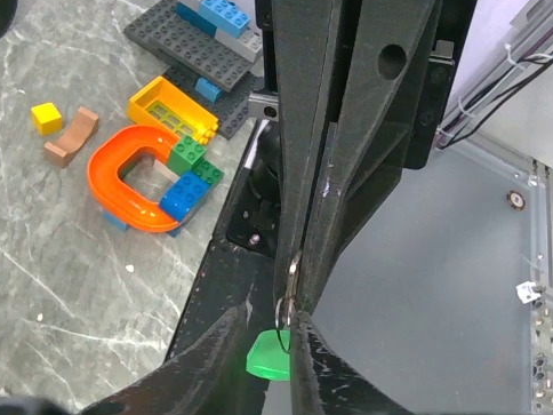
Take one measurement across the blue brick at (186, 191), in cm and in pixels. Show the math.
Real size: about 5.6 cm
Endpoints: (168, 214), (198, 177)
Size in pixels = sqrt((198 - 168)^2 + (214 - 177)^2) = 48 px
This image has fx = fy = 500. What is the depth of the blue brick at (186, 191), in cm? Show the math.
Distance = focal length * real size / size in pixels = 500 * 5.6 / 48 = 58.3 cm
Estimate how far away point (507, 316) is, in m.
0.761
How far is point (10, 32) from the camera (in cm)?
62.9
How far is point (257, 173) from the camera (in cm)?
64.5
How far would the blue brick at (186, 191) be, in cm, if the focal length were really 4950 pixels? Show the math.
Distance = focal length * real size / size in pixels = 4950 * 5.6 / 48 = 577.5 cm
